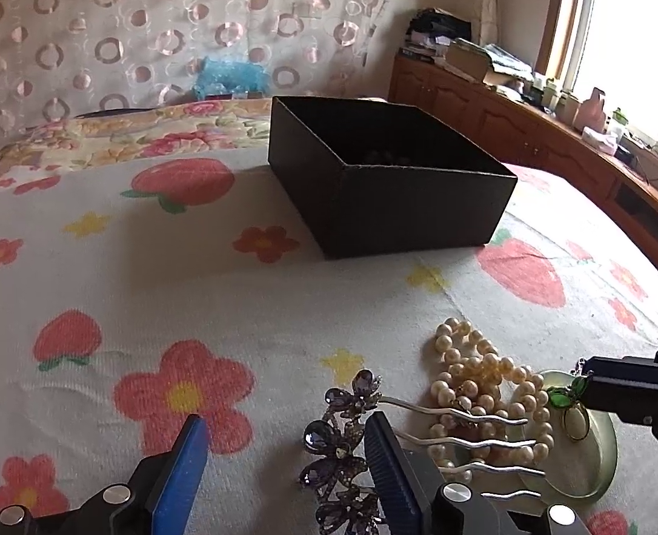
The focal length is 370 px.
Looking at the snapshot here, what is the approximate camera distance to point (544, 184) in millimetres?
402

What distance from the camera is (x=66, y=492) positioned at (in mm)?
86

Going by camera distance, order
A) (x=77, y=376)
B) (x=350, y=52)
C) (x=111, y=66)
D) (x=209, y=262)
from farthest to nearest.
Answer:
1. (x=350, y=52)
2. (x=111, y=66)
3. (x=209, y=262)
4. (x=77, y=376)

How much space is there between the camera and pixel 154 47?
152.0 centimetres

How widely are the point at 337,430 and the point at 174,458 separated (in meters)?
0.055

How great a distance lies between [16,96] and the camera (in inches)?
50.39

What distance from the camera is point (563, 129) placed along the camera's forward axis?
1187 mm

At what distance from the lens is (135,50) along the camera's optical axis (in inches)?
58.35

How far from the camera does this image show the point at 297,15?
5.547ft

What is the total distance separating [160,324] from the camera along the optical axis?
152 mm

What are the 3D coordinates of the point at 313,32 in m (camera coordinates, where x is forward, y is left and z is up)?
(1.776, 0.044, 1.316)

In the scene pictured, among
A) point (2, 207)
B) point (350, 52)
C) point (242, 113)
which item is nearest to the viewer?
point (2, 207)

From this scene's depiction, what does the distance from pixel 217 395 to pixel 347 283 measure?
90mm

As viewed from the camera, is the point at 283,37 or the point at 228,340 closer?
the point at 228,340

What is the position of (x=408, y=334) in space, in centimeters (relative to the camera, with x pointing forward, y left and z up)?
(17.2, -3.8, -3.1)

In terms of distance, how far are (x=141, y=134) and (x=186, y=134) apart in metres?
0.153

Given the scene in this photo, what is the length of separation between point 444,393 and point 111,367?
0.136m

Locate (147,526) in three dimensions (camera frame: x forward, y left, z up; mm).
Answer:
(57, 37, -53)

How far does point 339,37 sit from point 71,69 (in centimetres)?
143.1

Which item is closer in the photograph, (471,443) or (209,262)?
(471,443)

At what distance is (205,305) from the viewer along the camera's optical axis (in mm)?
165

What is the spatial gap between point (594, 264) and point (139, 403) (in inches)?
14.09

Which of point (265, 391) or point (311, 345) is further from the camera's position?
point (311, 345)
